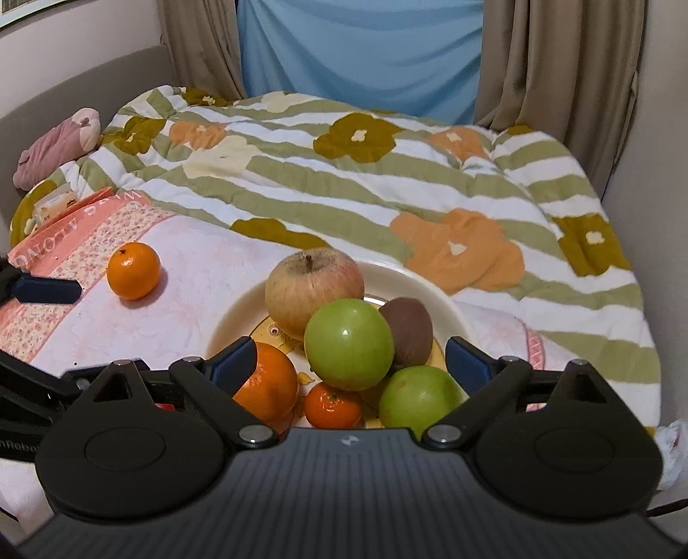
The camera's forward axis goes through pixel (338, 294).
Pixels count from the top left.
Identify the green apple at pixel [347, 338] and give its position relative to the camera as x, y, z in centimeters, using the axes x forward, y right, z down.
(17.1, 0.0, 4.0)
